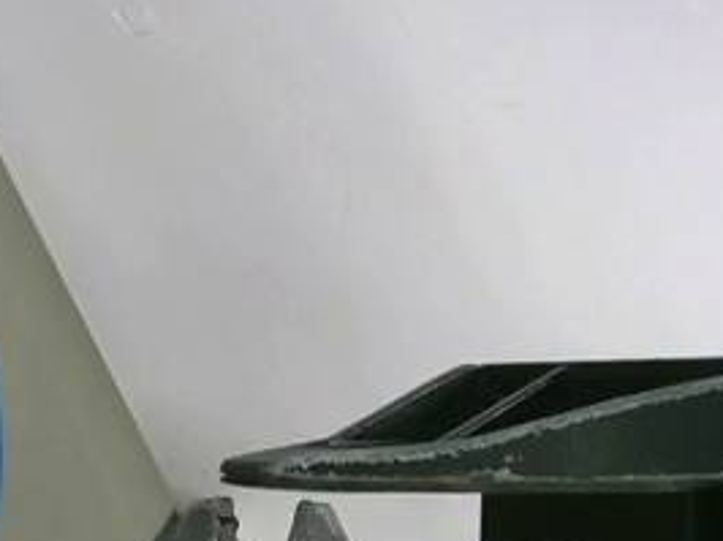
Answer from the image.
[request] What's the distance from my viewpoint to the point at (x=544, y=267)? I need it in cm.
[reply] 80.2 cm
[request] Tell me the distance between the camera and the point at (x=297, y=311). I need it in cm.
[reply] 83.9 cm
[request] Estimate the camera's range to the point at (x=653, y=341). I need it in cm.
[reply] 80.6 cm
